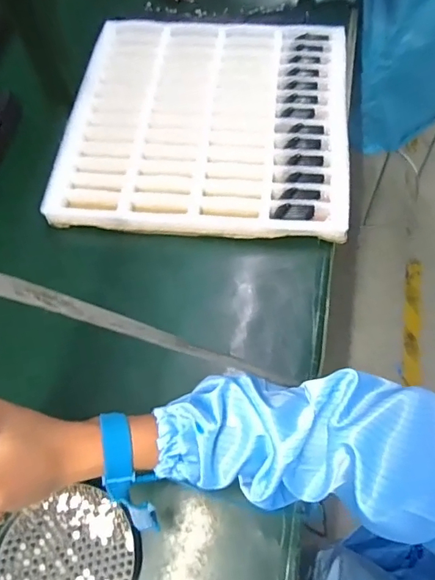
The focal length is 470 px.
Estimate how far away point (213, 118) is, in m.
0.574
